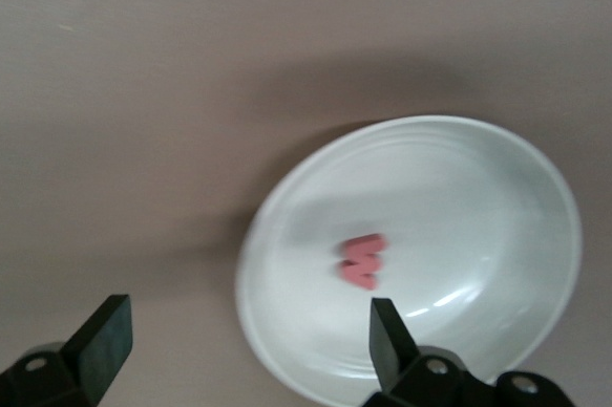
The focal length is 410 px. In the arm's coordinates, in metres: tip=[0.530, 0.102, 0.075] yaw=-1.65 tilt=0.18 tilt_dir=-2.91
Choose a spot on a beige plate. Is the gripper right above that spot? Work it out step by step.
Beige plate: at (530, 190)
Going straight down, the gripper lands at: (253, 237)
Offset right in the picture ~ 0.158 m
Offset up in the picture ~ 0.020 m
Picture right, in the arm's axes = (cos(yaw), sin(yaw)) = (cos(-1.65), sin(-1.65)) = (-0.079, -0.997)
Picture up, in the arm's axes = (-sin(yaw), cos(yaw)) = (0.997, -0.079)
Move = offset right * picture right + offset up * picture up = 0.158 * (-0.079, -0.997) + 0.020 * (0.997, -0.079) = (0.007, -0.159) m
Goal = tip + move = (0.530, 0.102) + (0.007, -0.159) = (0.537, -0.057) m
Distance to move = sqrt(0.007**2 + (-0.159)**2) = 0.159 m
Lined up (within 0.02 m)? 0.159 >= 0.02, so no
